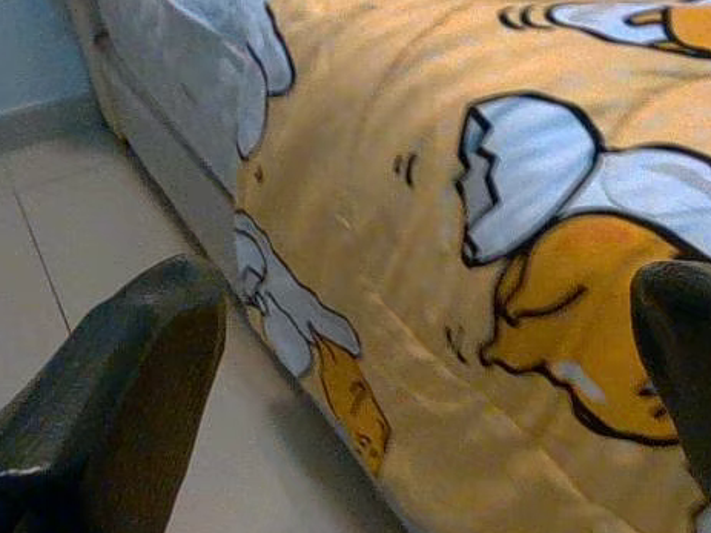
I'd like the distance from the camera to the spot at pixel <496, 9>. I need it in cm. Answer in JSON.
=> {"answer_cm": 44.8}
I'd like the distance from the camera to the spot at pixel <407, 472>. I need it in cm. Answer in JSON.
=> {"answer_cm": 52.4}
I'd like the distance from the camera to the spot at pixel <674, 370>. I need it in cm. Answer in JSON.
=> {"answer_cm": 9.4}
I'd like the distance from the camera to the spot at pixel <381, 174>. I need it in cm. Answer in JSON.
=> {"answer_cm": 45.4}
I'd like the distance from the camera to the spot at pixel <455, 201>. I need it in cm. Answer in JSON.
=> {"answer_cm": 39.0}
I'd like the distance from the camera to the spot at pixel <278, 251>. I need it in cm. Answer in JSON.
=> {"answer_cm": 63.2}
